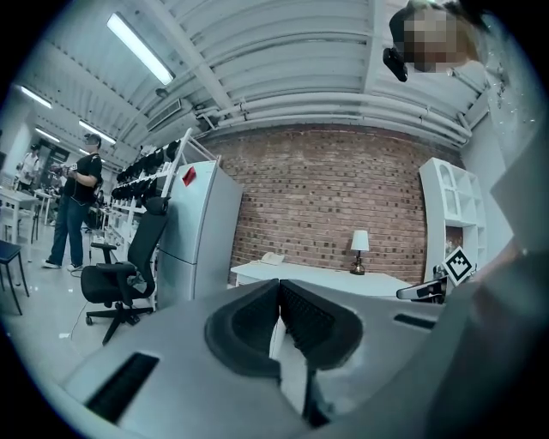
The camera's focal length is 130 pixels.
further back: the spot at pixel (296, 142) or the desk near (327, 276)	The spot at pixel (296, 142)
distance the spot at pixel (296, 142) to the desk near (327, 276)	5 feet
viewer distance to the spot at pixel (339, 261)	4 feet
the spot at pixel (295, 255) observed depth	4 feet
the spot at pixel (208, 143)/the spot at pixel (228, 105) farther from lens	The spot at pixel (208, 143)
